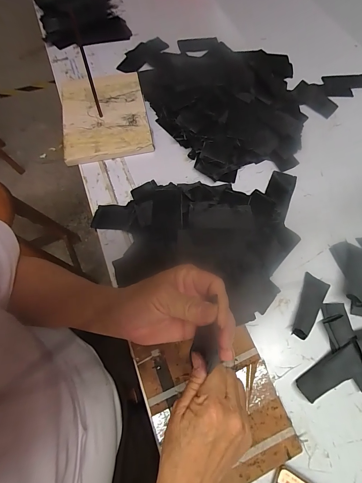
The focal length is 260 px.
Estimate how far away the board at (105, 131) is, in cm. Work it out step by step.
Endpoints: (62, 127), (146, 112)
Real size ~ 20.2 cm
Apparent size = sqrt((146 - 62)**2 + (127 - 112)**2) = 85 px
Depth = focal length * real size / apparent size = 260 * 20.2 / 85 = 61.8 cm
